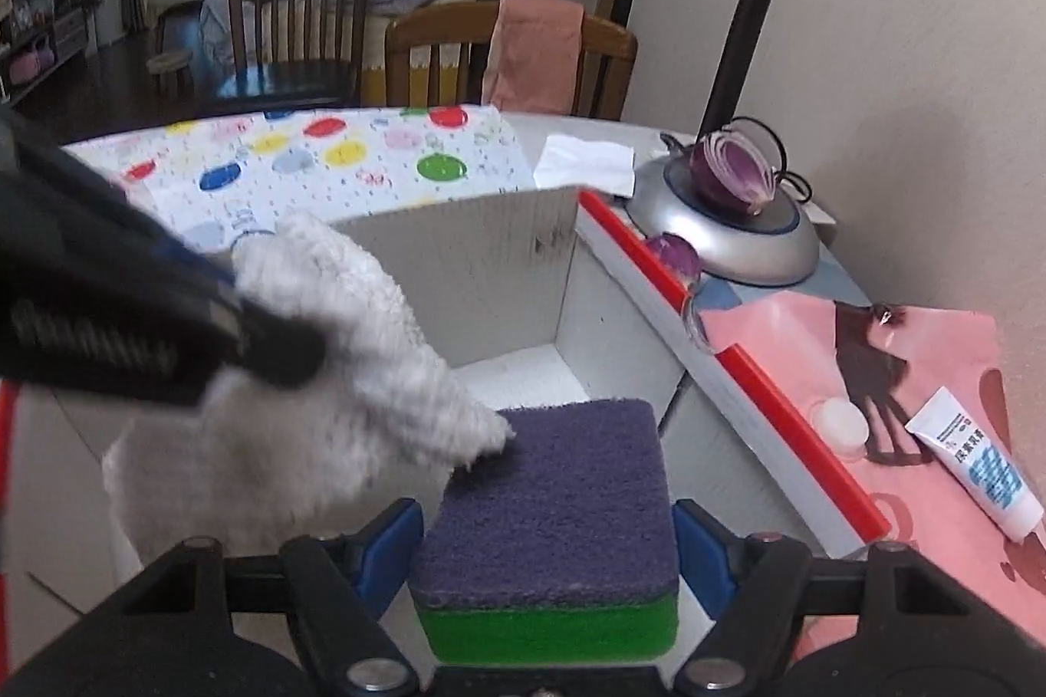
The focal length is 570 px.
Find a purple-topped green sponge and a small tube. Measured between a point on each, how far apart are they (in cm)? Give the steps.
Purple-topped green sponge: pixel (546, 557), depth ≈ 13.1 cm
Small tube: pixel (942, 422), depth ≈ 31.7 cm
Offset across the image ≈ 26.4 cm
Depth offset = 31.7 − 13.1 = 18.6 cm
Distance = √(offset across the image² + depth offset²) = √(26.4² + 18.6²) = 32.3 cm
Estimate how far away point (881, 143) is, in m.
0.442
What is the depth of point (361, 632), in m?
0.068
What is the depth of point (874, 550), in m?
0.090
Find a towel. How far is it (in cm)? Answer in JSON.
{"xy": [537, 34], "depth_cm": 85.1}
